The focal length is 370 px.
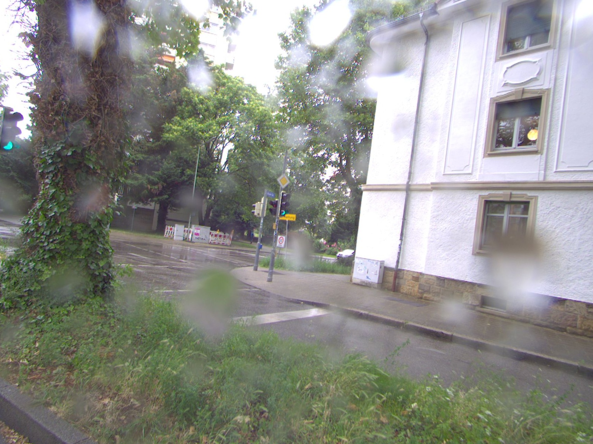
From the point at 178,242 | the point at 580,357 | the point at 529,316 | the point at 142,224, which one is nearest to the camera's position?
the point at 580,357

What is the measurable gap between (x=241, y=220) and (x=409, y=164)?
36742 mm

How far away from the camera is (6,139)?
22.0ft

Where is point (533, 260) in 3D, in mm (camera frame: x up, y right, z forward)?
(-1055, 6663, 10721)

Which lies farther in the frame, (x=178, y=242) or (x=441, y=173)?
(x=178, y=242)

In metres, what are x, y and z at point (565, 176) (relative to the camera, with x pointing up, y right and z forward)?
(1.19, 7.30, 10.45)

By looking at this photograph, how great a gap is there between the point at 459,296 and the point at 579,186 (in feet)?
13.9

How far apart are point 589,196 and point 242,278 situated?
10483 mm

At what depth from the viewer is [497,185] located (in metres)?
11.5

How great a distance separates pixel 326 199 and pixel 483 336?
13860 mm

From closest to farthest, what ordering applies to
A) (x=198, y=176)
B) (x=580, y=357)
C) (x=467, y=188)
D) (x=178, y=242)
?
(x=580, y=357), (x=467, y=188), (x=178, y=242), (x=198, y=176)

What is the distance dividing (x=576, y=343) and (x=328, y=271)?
1172cm

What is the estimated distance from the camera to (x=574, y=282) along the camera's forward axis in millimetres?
10047

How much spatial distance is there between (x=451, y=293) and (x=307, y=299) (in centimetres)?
493

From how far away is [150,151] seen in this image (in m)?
33.1

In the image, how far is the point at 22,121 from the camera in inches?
267

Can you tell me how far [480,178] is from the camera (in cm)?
1187

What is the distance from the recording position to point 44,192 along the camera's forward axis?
3656cm

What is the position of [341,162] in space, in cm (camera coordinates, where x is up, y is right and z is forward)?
(389, 298, 2510)

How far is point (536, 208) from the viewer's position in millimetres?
10806

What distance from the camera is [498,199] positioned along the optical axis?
37.8 ft

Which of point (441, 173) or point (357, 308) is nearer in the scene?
point (357, 308)

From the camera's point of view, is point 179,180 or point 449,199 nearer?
point 449,199
